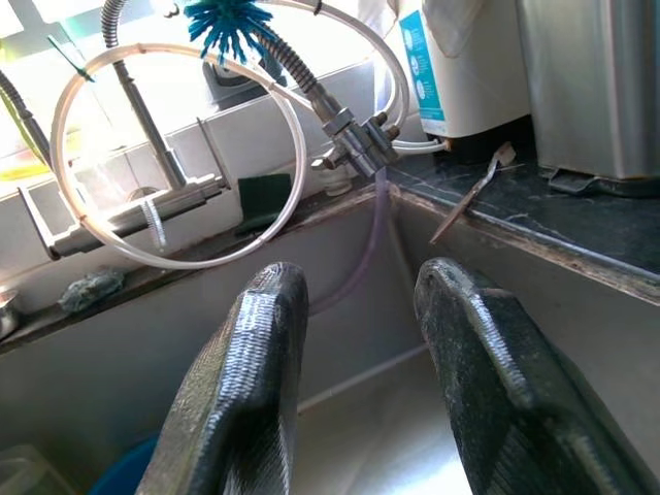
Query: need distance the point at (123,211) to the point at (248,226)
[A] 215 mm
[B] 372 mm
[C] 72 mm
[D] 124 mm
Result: D
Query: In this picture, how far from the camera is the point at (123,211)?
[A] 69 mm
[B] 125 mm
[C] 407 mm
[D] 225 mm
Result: C
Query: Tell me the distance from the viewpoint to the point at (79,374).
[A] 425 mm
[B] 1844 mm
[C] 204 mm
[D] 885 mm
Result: A
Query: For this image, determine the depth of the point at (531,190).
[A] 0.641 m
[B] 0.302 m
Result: B
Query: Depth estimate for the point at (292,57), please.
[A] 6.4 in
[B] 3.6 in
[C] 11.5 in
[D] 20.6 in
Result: C
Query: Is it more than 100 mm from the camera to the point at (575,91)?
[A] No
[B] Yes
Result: B
